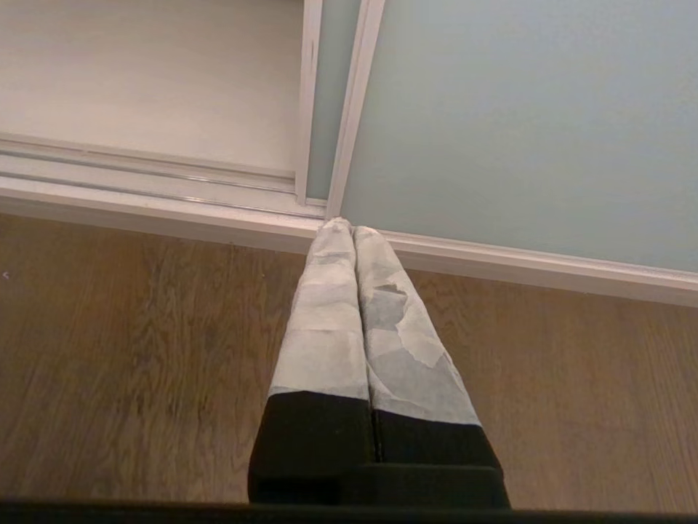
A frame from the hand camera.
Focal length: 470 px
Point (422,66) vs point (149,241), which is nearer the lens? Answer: point (422,66)
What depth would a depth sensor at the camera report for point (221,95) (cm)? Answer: 79.1
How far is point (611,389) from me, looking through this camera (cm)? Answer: 75.6
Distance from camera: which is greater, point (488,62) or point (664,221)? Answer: point (664,221)
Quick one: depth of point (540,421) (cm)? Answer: 71.6
